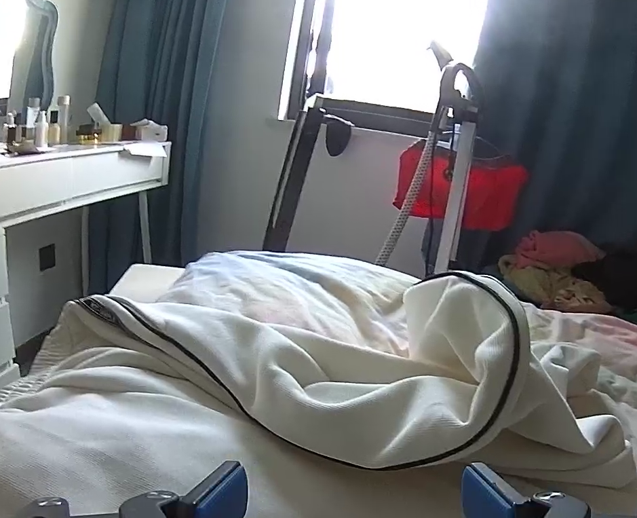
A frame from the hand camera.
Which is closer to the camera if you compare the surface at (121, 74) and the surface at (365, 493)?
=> surface at (365, 493)
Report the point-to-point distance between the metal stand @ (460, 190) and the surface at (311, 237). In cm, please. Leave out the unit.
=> 80.4
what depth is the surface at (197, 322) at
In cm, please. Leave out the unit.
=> 43.0
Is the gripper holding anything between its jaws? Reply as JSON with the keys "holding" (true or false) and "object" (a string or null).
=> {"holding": false, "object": null}
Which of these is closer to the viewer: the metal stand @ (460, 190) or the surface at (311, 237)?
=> metal stand @ (460, 190)
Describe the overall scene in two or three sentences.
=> A cream garment with dark trim lies spread over a bed with pastel bedding. Behind it, a red item hangs near a bright window with blue curtains, beside an upright frame and a ribbed hose. A white table with bottles and jars stands on the left, and a pile of clothes or fabric sits on the right.
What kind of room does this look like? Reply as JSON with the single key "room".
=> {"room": "bedroom"}
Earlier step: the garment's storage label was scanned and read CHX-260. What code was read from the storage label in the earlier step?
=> CHX-260
